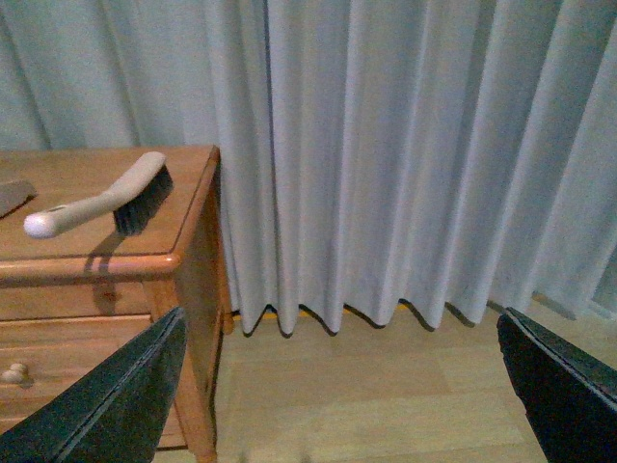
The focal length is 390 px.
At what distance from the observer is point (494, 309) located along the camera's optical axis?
1.073 m

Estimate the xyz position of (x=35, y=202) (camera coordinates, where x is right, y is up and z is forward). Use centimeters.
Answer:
(-38.9, 4.8, 54.1)

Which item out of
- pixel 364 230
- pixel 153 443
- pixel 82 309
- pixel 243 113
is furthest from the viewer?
pixel 364 230

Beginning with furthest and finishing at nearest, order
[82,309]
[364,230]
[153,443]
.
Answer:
[364,230], [82,309], [153,443]

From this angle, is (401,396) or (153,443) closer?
(153,443)

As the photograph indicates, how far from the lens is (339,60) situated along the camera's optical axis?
693 millimetres

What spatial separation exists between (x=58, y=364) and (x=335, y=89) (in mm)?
635

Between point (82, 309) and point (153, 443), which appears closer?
point (153, 443)

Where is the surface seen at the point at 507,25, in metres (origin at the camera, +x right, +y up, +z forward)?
(0.347, 0.367, 0.663)

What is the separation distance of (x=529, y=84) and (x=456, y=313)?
0.614 meters

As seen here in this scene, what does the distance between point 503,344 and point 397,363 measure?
2.928 ft

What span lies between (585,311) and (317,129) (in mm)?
905

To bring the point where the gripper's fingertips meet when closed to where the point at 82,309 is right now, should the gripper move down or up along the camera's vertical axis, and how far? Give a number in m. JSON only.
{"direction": "down", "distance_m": 0.070}

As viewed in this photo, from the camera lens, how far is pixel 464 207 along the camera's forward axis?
869 mm

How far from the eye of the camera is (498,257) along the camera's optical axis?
0.912 meters

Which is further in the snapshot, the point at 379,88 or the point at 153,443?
the point at 379,88

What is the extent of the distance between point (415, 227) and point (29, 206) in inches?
29.46

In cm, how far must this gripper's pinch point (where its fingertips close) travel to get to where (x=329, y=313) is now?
89.2

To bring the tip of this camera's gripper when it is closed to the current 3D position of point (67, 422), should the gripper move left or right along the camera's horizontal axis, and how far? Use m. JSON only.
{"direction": "left", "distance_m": 0.048}

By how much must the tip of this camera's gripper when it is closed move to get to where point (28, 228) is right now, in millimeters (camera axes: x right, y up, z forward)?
(-252, 29, 230)

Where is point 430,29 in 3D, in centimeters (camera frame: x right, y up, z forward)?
(21.0, 35.7, 65.9)

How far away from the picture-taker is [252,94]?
0.735 m

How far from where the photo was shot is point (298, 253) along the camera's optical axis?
0.900 m

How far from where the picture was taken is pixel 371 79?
2.385ft

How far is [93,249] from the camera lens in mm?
446

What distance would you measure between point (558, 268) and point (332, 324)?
0.643 m

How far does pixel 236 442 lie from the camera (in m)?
0.756
